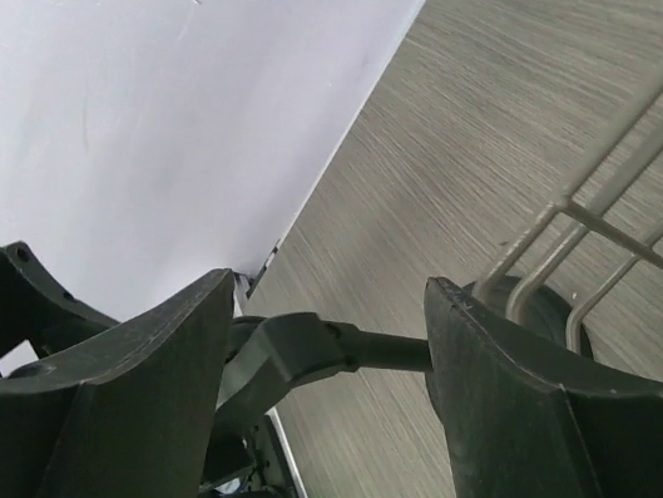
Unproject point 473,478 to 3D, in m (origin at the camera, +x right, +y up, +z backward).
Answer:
(0.028, -0.045, -0.098)

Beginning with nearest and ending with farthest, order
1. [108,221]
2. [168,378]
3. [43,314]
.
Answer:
[168,378] < [43,314] < [108,221]

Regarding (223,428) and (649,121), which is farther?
(649,121)

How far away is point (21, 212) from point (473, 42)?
1.542 ft

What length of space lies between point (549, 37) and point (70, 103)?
41.7 cm

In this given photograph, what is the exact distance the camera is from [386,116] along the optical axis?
0.46m

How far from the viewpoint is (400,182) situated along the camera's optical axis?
425 mm

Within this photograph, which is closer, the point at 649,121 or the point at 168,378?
the point at 168,378

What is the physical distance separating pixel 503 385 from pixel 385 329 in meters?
0.33

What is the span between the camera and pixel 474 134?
36.9 cm

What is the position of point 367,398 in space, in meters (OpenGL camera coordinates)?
(0.029, -0.120, -0.402)

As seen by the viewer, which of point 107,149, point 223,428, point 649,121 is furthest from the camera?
point 107,149

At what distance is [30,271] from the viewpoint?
0.828 ft

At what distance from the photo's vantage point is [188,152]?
0.53 meters

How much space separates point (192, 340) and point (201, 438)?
0.088 feet

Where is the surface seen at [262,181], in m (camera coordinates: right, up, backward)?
(-0.082, 0.081, -0.584)

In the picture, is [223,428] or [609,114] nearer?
[223,428]

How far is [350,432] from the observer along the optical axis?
0.41 meters

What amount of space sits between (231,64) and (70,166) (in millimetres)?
193

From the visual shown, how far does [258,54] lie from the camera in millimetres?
488

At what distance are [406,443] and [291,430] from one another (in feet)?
0.49

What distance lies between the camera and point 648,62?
0.28 metres

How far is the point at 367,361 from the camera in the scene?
0.736ft
